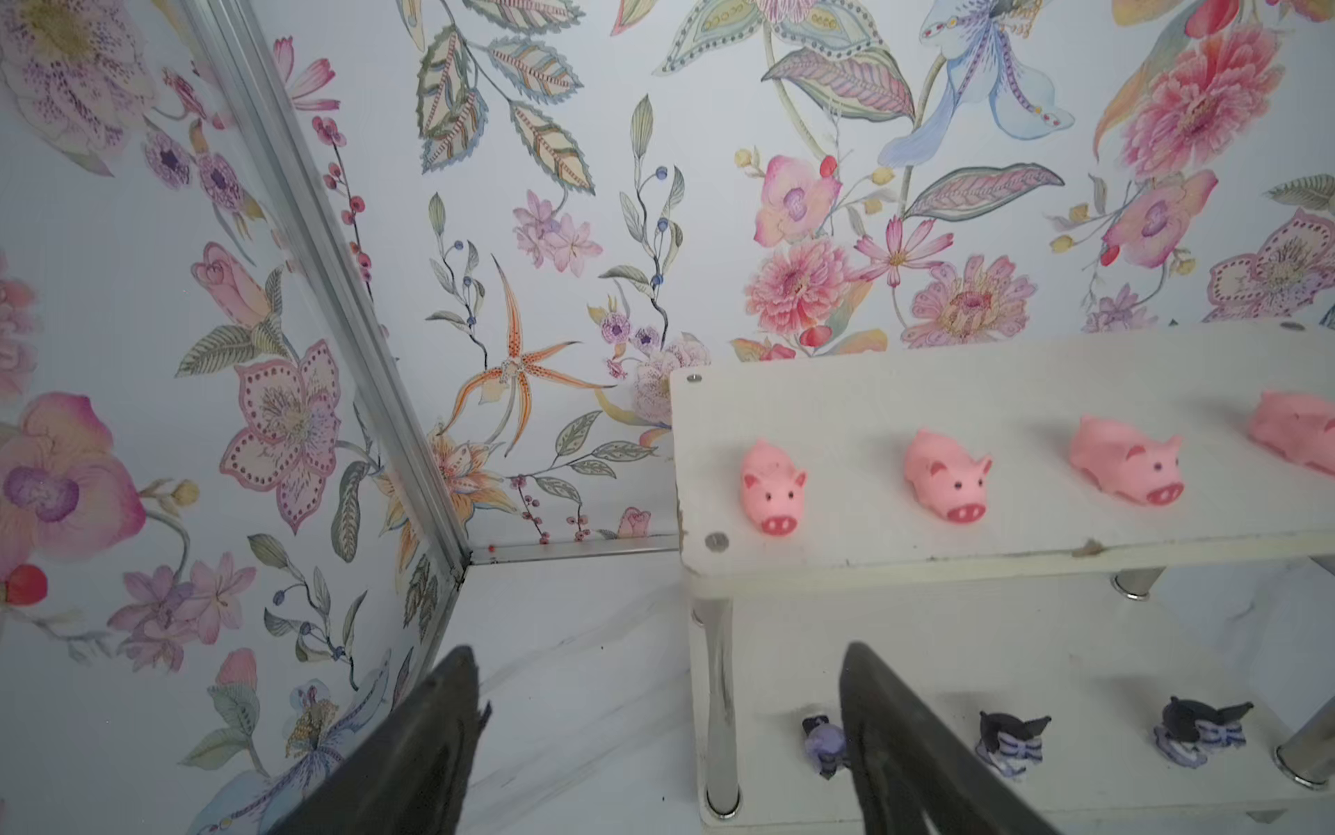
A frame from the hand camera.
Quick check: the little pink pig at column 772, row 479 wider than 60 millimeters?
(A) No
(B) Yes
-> A
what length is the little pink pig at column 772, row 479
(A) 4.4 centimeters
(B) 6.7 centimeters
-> A
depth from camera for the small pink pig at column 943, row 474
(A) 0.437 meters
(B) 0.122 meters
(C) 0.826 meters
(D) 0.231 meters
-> D
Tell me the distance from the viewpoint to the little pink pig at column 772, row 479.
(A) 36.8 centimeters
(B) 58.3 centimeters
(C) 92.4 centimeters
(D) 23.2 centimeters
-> D
